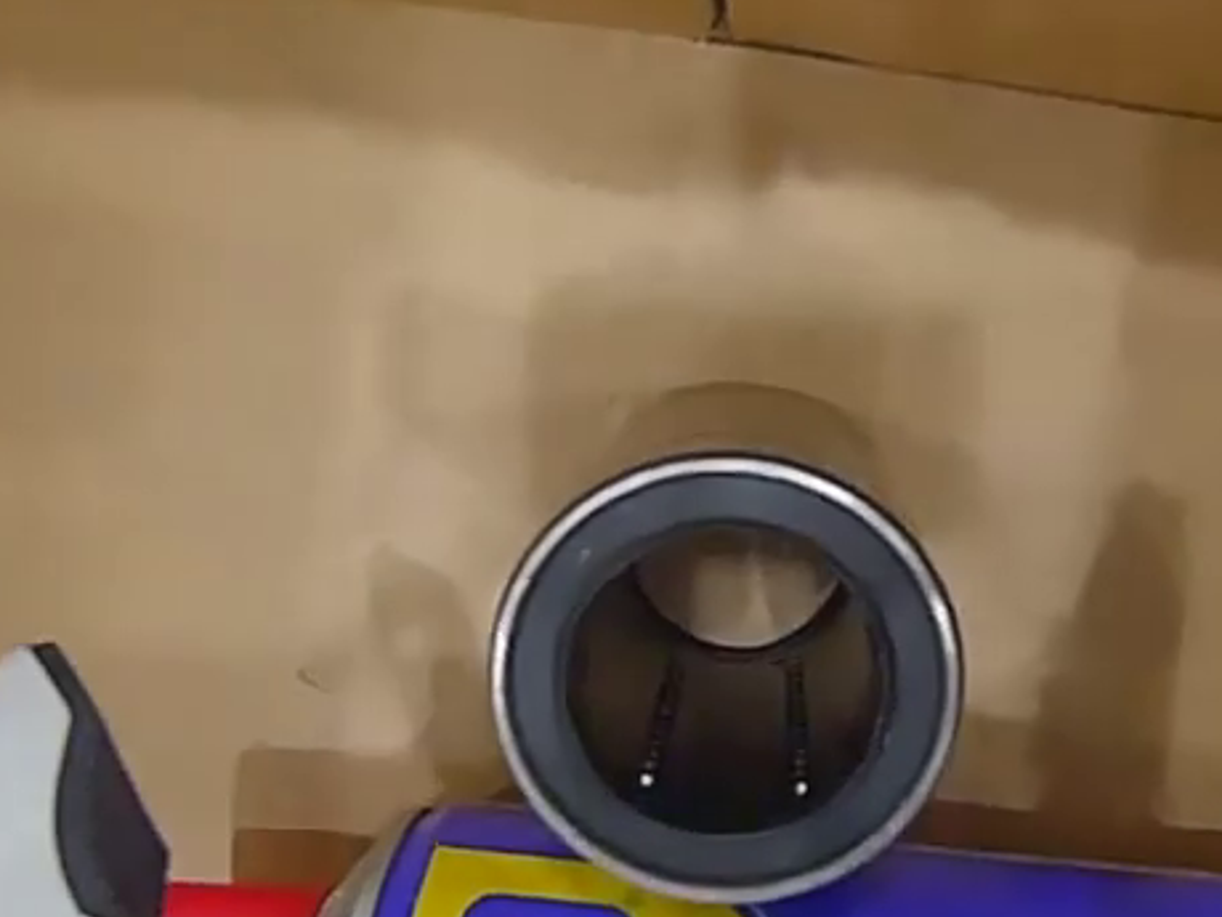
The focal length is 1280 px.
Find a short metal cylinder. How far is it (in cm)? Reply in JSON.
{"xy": [721, 713], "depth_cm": 18.0}
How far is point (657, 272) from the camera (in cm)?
19.5
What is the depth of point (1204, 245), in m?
0.194
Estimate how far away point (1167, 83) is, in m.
0.166
